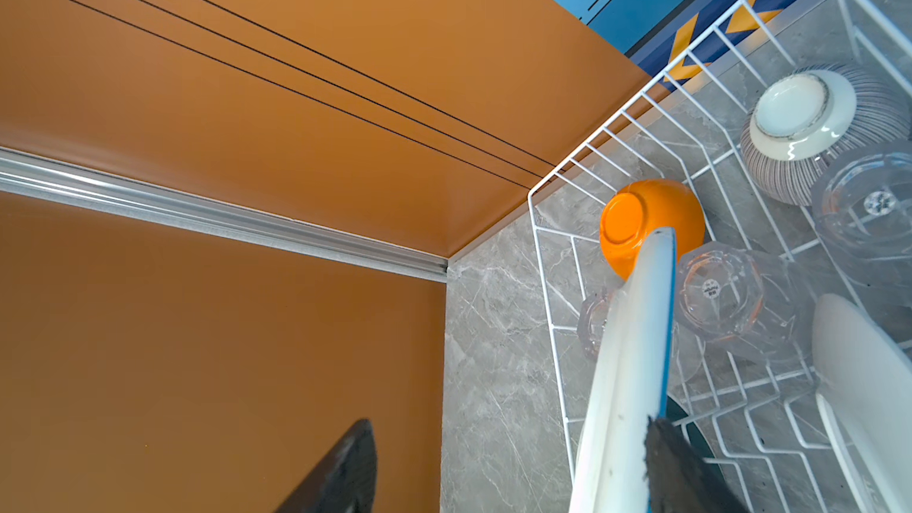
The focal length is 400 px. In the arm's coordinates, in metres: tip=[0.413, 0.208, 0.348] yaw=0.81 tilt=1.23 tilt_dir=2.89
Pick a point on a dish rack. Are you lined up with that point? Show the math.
Dish rack: at (749, 406)
Spot straight below the gripper: (906, 439)
Offset right in the image ≈ -0.093 m
Offset up in the image ≈ 0.024 m
Image right, in the arm's axes = (cos(yaw), sin(yaw)) = (cos(0.81), sin(0.81)) = (0.689, 0.724)
Image up, in the arm's axes = (-sin(yaw), cos(yaw)) = (-0.724, 0.689)
Move = offset right · image right + offset up · image up = -0.093 · (0.689, 0.724) + 0.024 · (-0.724, 0.689) = (-0.081, -0.051) m
Goal = tip + move = (0.413, 0.208) + (-0.081, -0.051) = (0.332, 0.157) m
Distance to move = √((-0.081)² + (-0.051)²) = 0.096 m
Lined up (within 0.02 m)? 0.096 ≥ 0.02, so no
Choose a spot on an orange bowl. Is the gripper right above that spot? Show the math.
Orange bowl: at (655, 203)
Spot straight below the gripper: (906, 439)
Offset right in the image ≈ -0.101 m
Offset up in the image ≈ 0.191 m
Image right, in the arm's axes = (cos(yaw), sin(yaw)) = (cos(0.81), sin(0.81)) = (0.689, 0.724)
Image up, in the arm's axes = (-sin(yaw), cos(yaw)) = (-0.724, 0.689)
Move = offset right · image right + offset up · image up = -0.101 · (0.689, 0.724) + 0.191 · (-0.724, 0.689) = (-0.208, 0.058) m
Goal = tip + move = (0.413, 0.208) + (-0.208, 0.058) = (0.205, 0.266) m
Distance to move = √((-0.208)² + 0.058²) = 0.216 m
Lined up (within 0.02 m)? 0.216 ≥ 0.02, so no
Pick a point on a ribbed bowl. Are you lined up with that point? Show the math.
Ribbed bowl: at (785, 179)
Spot straight below the gripper: (906, 439)
Offset right in the image ≈ 0.003 m
Offset up in the image ≈ 0.170 m
Image right, in the arm's axes = (cos(yaw), sin(yaw)) = (cos(0.81), sin(0.81)) = (0.689, 0.724)
Image up, in the arm's axes = (-sin(yaw), cos(yaw)) = (-0.724, 0.689)
Move = offset right · image right + offset up · image up = 0.003 · (0.689, 0.724) + 0.170 · (-0.724, 0.689) = (-0.121, 0.119) m
Goal = tip + move = (0.413, 0.208) + (-0.121, 0.119) = (0.292, 0.327) m
Distance to move = √((-0.121)² + 0.119²) = 0.170 m
Lined up (within 0.02 m)? 0.170 ≥ 0.02, so no
